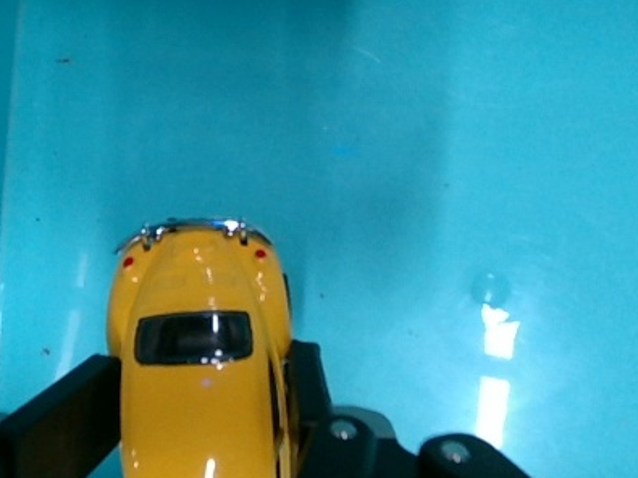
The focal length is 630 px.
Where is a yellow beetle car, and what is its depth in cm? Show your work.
Position in the image: (196, 367)
Edges: (122, 385), (283, 377)
Span in pixels = sqrt((283 - 122)^2 + (385 - 377)^2) = 161 px
Physical span ≈ 3.6 cm
Distance = focal length * physical span / span in pixels = 630 * 3.6 / 161 = 14.1 cm
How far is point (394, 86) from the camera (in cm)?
17.8
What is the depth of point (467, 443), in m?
0.108
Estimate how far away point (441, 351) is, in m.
0.180
